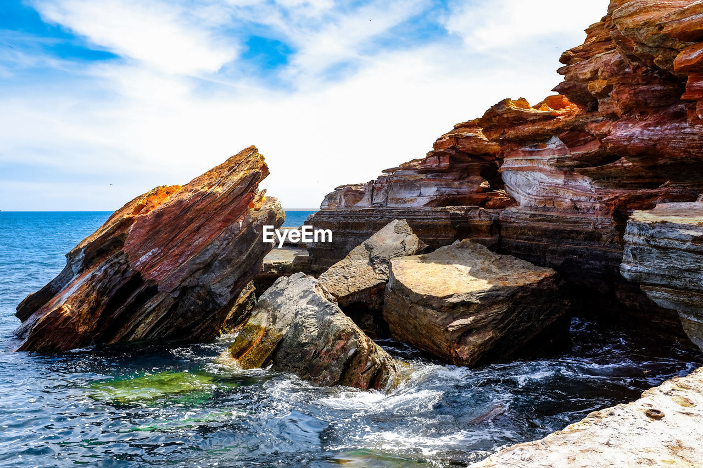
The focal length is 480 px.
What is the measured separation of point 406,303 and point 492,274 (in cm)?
214

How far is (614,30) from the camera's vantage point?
33.0ft

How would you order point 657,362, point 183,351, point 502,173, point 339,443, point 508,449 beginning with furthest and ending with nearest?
point 502,173
point 183,351
point 657,362
point 339,443
point 508,449

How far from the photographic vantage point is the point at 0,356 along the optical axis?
1069cm

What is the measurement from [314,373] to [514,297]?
4463 millimetres

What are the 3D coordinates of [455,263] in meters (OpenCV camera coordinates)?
(2.62, 0.74, 12.23)

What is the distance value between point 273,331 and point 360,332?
2062mm

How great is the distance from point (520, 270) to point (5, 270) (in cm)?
2919

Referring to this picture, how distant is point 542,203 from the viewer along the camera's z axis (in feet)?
48.7

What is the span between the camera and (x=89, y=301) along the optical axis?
11.4 meters

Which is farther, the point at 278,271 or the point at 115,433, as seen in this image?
the point at 278,271

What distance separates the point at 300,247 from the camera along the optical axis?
1004 inches

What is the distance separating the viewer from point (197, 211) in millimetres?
12016

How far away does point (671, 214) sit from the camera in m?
8.58

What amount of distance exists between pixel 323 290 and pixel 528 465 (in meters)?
7.41

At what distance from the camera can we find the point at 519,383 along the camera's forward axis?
8.99 m

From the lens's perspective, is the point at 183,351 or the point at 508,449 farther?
the point at 183,351

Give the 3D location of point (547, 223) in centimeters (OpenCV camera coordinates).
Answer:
(556, -30, 1369)

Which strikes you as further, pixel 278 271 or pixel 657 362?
pixel 278 271

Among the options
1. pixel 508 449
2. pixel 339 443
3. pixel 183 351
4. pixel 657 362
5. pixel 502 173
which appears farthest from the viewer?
pixel 502 173

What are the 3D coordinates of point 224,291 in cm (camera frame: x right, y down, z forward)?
(-329, 148, 1256)

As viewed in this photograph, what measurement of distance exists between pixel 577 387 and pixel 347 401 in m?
4.17

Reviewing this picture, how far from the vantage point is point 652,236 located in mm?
8211
